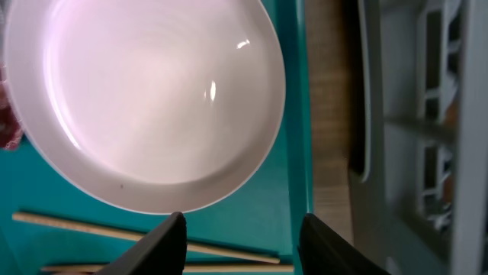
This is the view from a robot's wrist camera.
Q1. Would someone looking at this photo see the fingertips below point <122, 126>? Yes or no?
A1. yes

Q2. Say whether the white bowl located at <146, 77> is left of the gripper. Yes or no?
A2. yes

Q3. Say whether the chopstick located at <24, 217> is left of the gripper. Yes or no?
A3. yes

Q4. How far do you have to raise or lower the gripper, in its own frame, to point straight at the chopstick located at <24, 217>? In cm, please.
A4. down: 9 cm

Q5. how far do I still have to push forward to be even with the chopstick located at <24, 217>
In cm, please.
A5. 10 cm

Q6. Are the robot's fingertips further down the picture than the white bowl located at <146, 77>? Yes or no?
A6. yes

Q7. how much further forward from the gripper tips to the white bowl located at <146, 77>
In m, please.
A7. 0.10 m

